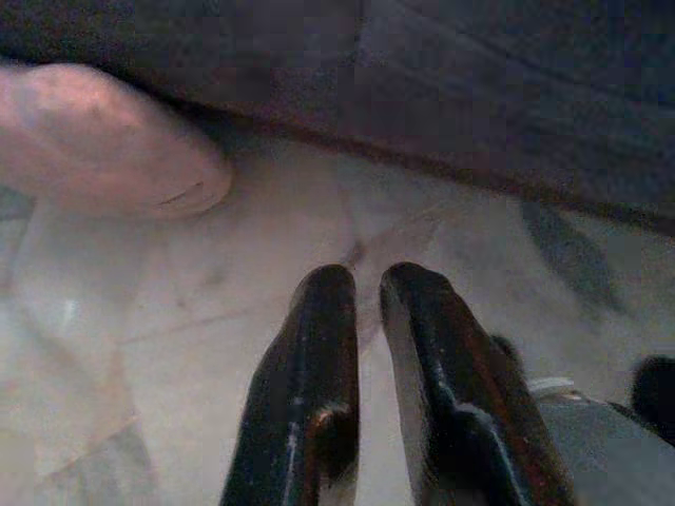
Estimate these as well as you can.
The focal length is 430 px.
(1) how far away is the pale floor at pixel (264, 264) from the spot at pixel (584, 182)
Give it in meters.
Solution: approx. 0.465 m
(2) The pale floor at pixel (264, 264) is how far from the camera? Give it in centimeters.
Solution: approx. 66.9 cm
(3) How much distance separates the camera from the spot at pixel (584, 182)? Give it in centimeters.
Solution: approx. 32.5 cm
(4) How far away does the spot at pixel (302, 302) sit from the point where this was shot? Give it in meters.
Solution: approx. 0.079 m
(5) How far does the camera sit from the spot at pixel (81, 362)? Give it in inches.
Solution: approx. 27.5 in
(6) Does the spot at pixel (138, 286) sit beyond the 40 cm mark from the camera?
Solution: yes
